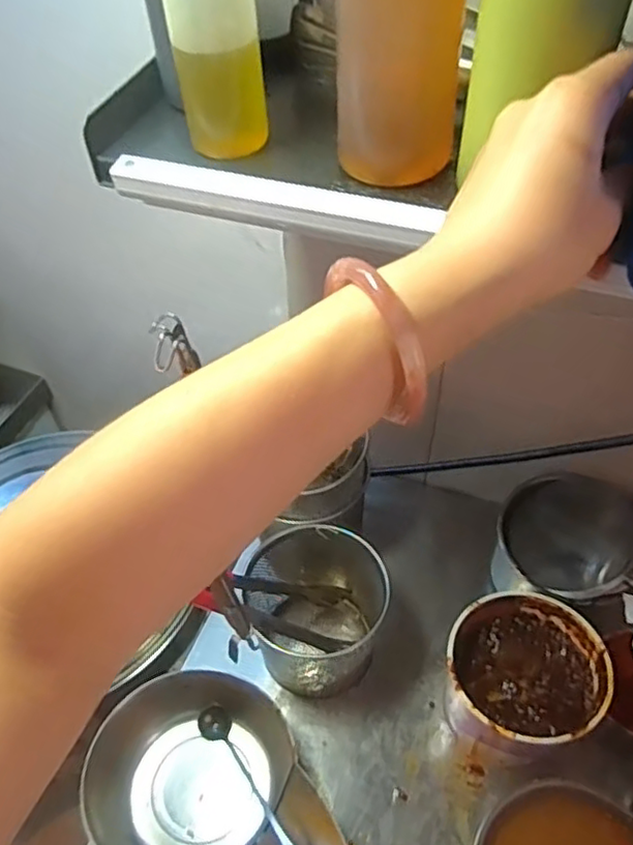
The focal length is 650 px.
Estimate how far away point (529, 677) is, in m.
0.64
